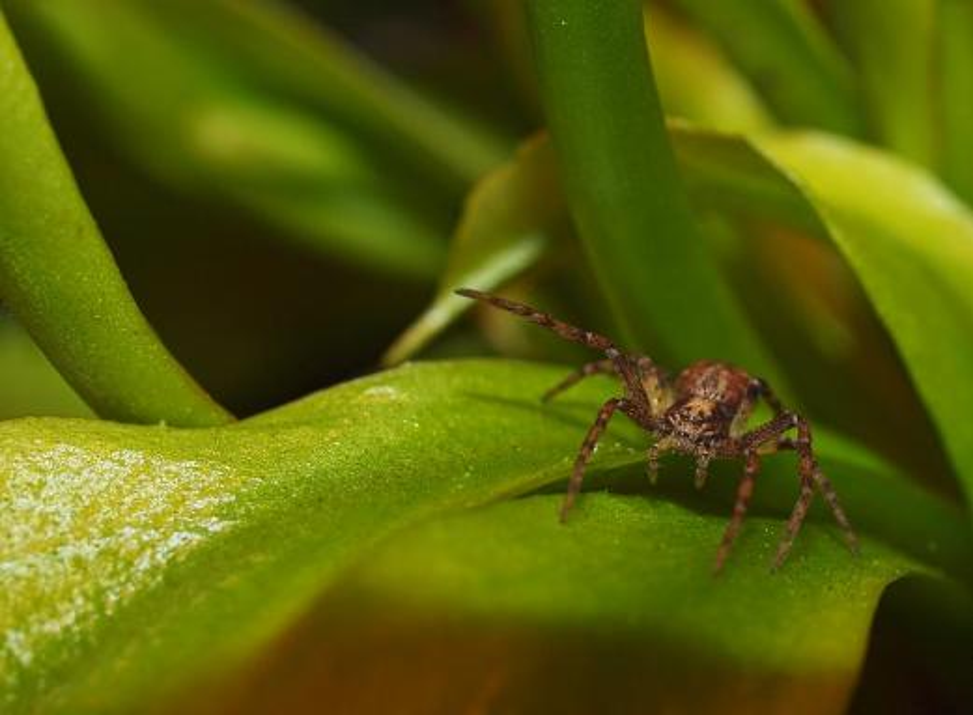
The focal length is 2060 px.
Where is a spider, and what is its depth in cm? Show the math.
Pixel: (691, 422)
Edge pixels: (456, 292), (856, 538)
Span in the image = √((856 - 456)² + (538 - 292)²) = 470 px
Actual span ≈ 1.5 cm
Depth = focal length × actual span / span in the image = 2060 × 1.5 / 470 = 6.6 cm
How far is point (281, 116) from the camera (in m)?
0.075
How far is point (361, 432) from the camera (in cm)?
5.5
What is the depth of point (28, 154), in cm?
5.4
